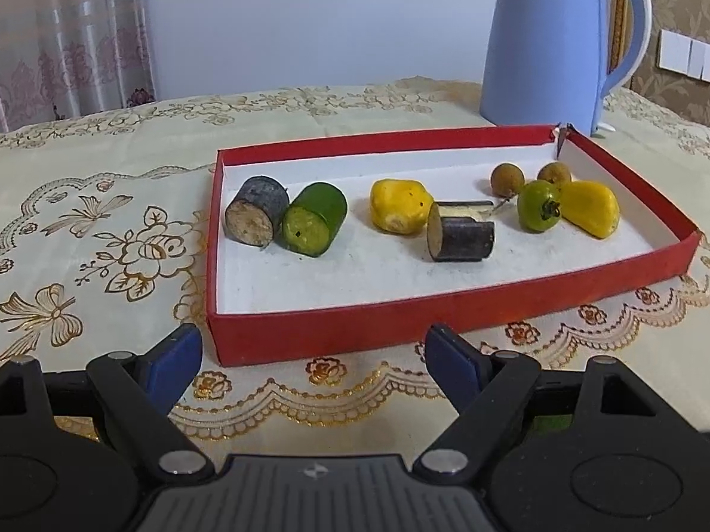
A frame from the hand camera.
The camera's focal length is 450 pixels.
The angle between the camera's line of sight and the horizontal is 37°.
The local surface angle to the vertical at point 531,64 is 5°.
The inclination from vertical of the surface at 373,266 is 89°.
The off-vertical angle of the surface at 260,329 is 1°.
